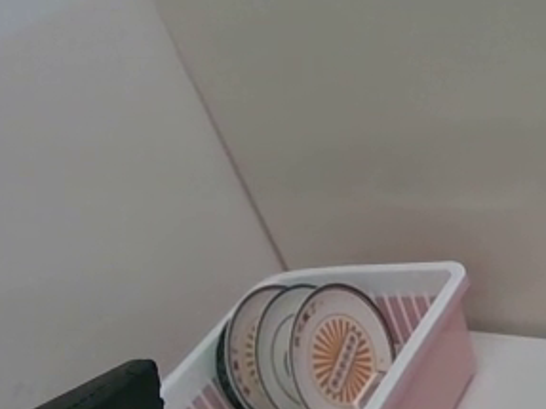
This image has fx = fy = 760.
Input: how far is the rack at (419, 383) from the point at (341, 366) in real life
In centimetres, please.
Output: 12.6 cm
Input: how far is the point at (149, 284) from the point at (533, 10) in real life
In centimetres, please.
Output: 61.2 cm
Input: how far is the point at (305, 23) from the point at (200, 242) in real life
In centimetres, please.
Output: 36.3 cm
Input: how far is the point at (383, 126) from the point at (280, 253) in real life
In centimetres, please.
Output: 35.5 cm
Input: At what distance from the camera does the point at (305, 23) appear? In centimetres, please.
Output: 89.9 cm
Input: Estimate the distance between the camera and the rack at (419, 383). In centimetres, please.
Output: 77.2 cm
